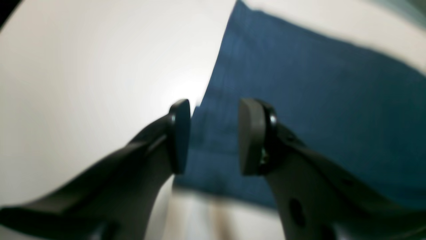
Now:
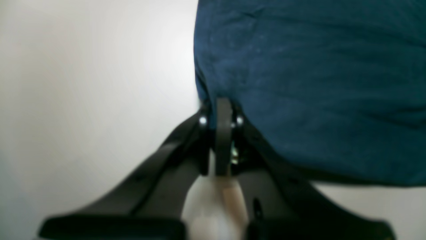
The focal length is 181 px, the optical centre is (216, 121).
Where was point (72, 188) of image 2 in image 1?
out of view
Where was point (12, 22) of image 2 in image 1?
[25, 111]
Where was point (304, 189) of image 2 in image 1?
on the gripper
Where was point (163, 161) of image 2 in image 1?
on the gripper
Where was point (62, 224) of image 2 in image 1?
on the gripper
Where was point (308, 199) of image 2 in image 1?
on the gripper
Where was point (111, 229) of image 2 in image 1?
on the gripper
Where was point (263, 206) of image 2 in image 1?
on the gripper
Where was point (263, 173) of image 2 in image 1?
on the gripper
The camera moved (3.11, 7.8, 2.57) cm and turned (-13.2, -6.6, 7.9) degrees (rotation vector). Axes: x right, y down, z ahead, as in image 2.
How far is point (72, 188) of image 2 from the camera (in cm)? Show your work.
In image 1: out of view, so can't triangulate
Estimated depth ~ 18.1 cm
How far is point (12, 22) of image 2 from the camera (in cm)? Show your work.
In image 1: (25, 111)
Lens distortion: too large to triangulate
Estimated depth ~ 19.4 cm
